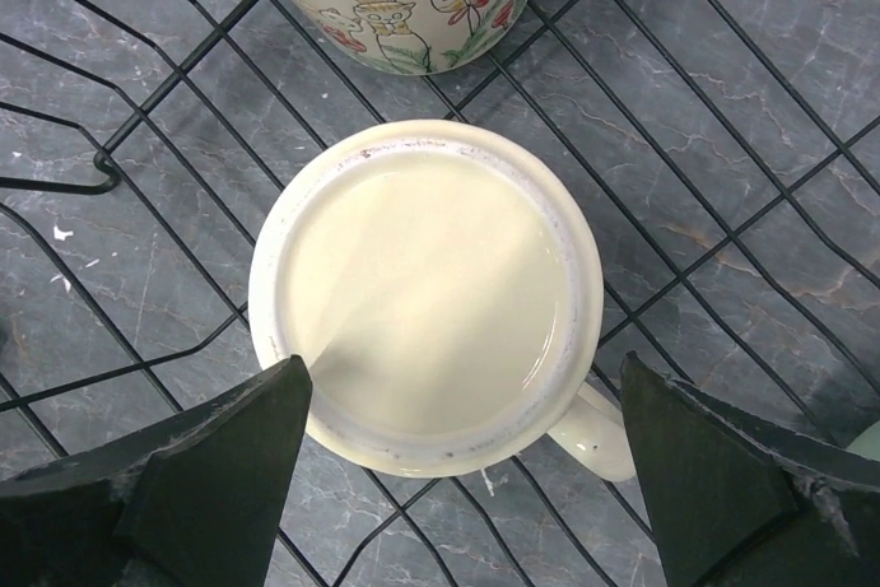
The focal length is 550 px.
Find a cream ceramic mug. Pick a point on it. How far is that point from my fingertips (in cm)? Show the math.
Where the fingertips would meet: pixel (462, 369), depth ≈ 15.0 cm
Cream ceramic mug: pixel (428, 270), depth ≈ 15.4 cm
Forward = object depth - fingertip depth = 15.4 - 15.0 = 0.4 cm
Right of the fingertips ≈ -1.0 cm
Down from the fingertips ≈ -2.7 cm
Total distance = sqrt(forward^2 + right^2 + down^2) = sqrt(0.4^2 + (-1.0)^2 + (-2.7)^2) = 2.9 cm
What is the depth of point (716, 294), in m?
0.247
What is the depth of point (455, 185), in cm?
15.2
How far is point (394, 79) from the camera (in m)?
0.254
